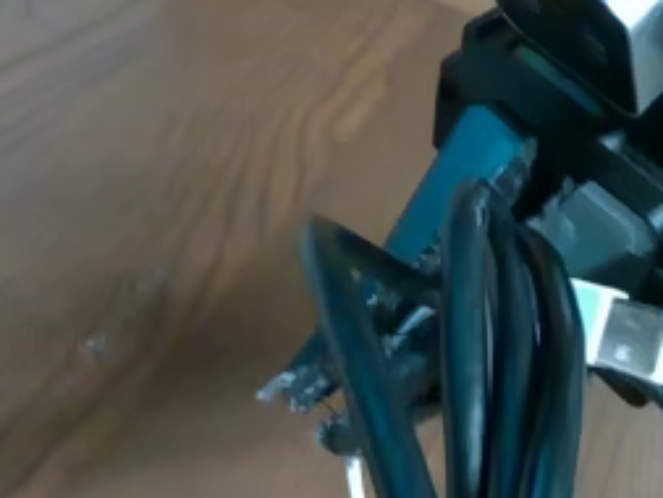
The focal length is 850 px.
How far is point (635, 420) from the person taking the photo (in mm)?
546

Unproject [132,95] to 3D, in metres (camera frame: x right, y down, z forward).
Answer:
(-0.152, -0.121, 0.709)

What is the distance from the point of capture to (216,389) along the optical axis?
0.526 metres

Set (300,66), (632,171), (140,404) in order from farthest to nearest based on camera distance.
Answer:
(300,66), (140,404), (632,171)

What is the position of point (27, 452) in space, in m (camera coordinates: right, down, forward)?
(-0.156, 0.107, 0.485)

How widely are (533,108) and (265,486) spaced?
34.3cm

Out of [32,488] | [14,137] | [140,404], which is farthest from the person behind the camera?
[14,137]

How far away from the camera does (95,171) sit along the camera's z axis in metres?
0.643

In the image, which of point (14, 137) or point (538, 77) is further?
point (14, 137)

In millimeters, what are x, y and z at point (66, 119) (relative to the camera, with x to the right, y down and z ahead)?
(-192, -97, 677)

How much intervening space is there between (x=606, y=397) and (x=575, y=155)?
0.410 meters

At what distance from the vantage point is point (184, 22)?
31.23 inches

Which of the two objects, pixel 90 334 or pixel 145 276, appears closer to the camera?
pixel 90 334

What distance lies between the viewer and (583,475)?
1.679 feet

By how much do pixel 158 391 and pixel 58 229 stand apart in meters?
0.147

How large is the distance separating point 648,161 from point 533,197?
0.030 m

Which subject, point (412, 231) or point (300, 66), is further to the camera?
point (300, 66)

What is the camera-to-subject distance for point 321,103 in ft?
2.427

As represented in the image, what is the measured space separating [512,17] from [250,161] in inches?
19.71

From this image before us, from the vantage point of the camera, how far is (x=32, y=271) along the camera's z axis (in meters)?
0.572

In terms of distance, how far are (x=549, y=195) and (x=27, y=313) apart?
1.382 ft

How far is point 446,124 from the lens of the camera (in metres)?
0.219

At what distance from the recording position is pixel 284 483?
487 mm
